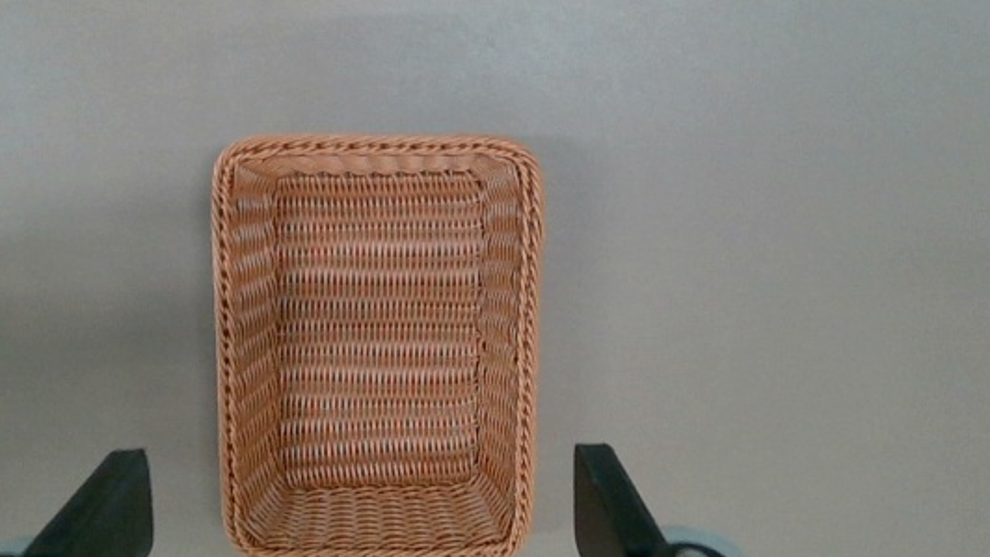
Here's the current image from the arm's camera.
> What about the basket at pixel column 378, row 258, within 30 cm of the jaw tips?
No
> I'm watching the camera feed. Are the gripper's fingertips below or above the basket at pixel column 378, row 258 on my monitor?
Below
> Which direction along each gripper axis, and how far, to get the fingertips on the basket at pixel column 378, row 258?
Left 1.1 cm, down 4.0 cm, forward 42.8 cm
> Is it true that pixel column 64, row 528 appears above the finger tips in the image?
No
